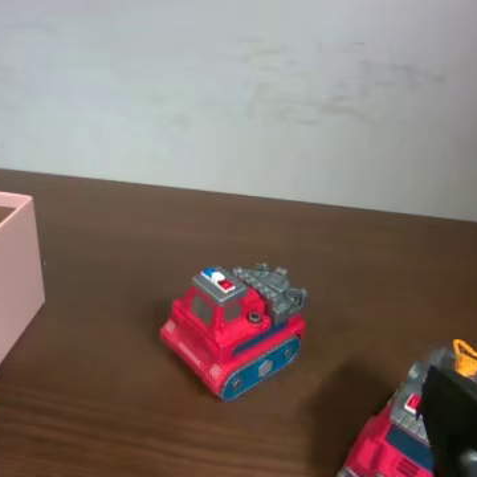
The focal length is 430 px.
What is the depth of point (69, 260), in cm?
44.3
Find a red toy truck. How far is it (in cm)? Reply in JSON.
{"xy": [235, 326], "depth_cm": 28.8}
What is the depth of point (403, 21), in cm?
48.9
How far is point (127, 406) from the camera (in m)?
0.294
